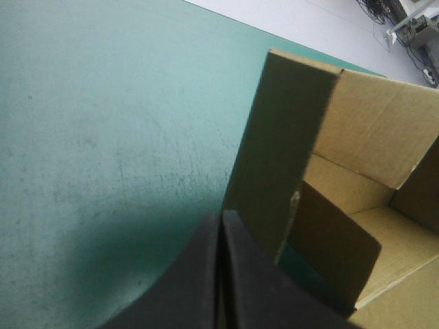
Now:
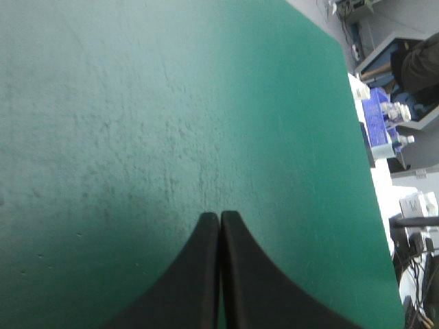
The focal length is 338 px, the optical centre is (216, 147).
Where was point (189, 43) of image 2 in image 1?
[237, 109]
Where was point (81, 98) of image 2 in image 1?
[163, 163]
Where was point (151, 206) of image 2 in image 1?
hidden
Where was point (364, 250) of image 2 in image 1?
out of view
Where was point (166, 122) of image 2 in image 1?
[225, 171]
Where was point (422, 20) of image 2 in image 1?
out of view
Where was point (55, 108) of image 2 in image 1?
[148, 172]
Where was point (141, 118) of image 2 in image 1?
[206, 171]
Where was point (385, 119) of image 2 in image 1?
out of view
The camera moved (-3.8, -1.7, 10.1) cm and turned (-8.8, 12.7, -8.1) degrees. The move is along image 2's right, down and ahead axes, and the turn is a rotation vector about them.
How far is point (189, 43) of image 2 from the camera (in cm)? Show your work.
Match in image 1: (237, 109)
Lens distortion: small
Corrected for the turn = (237, 109) rotated by (8.8, -12.7, 8.1) degrees = (170, 53)
Parallax in x = 170 - 189 = -19 px
Pixels from centre = 170 - 216 = -46 px
Depth = (focal length * move right - pixels from centre * move ahead) / parallax = (338 * (-3.8) - (-46) * 10.1) / (-19) = (-1284.4 - (-464.6)) / (-19) = -819.8 / (-19) = 43.1 cm
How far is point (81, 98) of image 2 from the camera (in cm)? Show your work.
Match in image 1: (163, 163)
Lens distortion: small
Corrected for the turn = (163, 163) rotated by (8.8, -12.7, 8.1) degrees = (84, 96)
Parallax in x = 84 - 81 = 3 px, too small to triangulate
Depth by eye: about 29.9 cm
